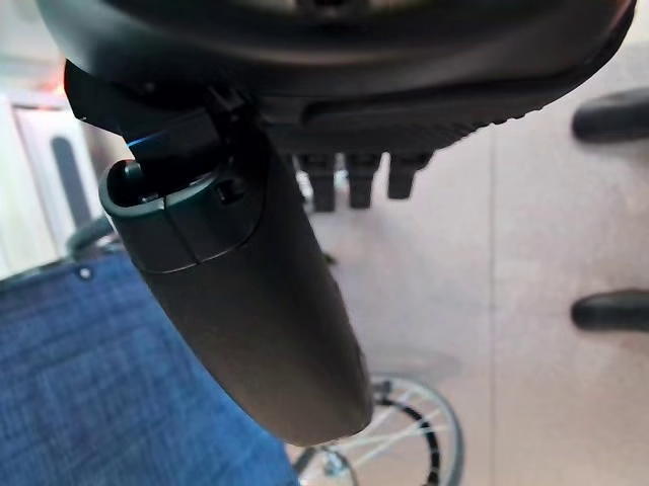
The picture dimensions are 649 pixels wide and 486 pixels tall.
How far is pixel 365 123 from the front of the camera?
0.209 ft

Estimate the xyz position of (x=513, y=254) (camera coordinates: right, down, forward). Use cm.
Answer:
(34.8, 0.3, 56.3)

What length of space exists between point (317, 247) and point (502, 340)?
2.153 feet

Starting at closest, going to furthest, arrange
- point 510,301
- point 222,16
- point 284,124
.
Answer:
point 222,16 → point 284,124 → point 510,301

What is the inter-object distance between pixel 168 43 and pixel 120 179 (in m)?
0.031

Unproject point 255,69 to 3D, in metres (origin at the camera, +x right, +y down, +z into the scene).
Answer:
(-0.010, -0.028, 0.047)

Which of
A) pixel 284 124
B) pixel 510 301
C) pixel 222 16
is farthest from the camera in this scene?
pixel 510 301

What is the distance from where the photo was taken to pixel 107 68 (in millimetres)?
49

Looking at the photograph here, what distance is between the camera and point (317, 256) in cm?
7.5

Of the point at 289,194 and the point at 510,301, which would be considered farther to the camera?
the point at 510,301

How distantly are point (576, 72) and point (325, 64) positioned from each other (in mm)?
47

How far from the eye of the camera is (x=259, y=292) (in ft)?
0.209

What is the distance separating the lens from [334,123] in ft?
0.208

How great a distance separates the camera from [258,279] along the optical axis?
62 millimetres

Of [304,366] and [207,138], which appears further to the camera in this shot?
[304,366]

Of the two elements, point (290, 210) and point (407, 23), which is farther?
point (290, 210)

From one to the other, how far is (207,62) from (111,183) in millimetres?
34

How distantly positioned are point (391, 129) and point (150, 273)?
0.191 feet

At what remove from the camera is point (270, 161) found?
6.0 cm

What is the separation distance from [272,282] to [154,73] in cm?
4.1

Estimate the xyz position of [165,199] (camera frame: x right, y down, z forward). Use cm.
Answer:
(-2.8, -1.0, 5.5)

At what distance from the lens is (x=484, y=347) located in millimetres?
618

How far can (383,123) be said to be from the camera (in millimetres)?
64
